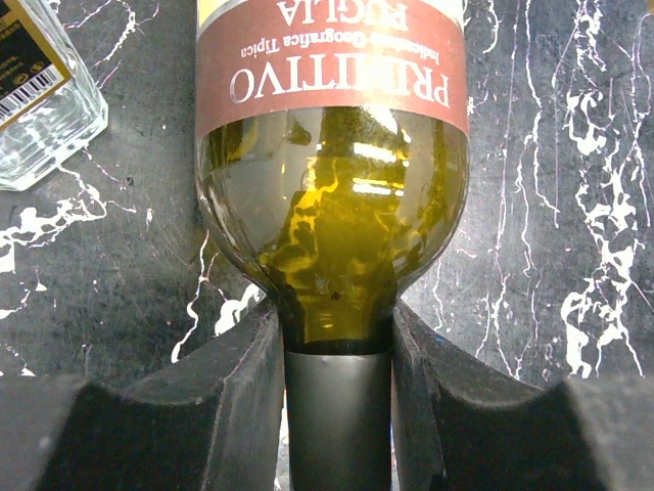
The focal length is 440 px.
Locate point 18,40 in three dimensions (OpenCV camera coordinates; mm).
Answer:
(-81, -54, 118)

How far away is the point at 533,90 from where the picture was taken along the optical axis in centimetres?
27.8

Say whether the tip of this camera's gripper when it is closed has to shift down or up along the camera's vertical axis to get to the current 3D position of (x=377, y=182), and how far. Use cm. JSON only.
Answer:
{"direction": "up", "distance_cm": 3.3}

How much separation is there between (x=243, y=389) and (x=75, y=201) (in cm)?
17.4

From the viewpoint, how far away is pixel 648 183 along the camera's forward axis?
30.1 cm

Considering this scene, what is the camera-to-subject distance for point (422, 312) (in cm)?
25.3

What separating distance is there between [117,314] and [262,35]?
164 mm

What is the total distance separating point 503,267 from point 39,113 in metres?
0.244

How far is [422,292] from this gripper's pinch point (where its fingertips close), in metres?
0.117

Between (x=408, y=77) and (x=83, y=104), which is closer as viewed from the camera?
(x=408, y=77)

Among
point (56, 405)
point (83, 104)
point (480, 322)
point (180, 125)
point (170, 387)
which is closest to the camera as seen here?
point (56, 405)

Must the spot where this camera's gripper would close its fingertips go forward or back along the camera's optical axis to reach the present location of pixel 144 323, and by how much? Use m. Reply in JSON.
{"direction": "forward", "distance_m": 0.066}

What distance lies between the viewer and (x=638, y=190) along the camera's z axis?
299 mm

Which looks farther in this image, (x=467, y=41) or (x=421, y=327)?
(x=467, y=41)

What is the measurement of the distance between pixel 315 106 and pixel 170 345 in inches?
6.49

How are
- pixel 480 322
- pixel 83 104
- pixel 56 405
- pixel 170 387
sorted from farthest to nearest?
pixel 480 322 → pixel 83 104 → pixel 170 387 → pixel 56 405

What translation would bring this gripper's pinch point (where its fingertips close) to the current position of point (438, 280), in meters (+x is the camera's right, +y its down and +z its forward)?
(0.063, 0.001, 0.107)

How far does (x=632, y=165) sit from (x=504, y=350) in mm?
162

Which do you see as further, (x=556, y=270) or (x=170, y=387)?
(x=556, y=270)

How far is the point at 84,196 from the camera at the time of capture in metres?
0.210

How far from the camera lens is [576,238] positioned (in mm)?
283

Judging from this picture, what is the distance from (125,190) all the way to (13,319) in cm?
7.5

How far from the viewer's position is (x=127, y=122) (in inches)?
8.50

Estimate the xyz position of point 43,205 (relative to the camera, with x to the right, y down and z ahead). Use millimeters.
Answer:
(-130, -18, 205)

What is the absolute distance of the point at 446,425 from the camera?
0.059 metres

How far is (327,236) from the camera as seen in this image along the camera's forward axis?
98 mm

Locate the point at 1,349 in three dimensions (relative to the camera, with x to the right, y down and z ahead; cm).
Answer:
(-14.5, 4.6, 19.9)
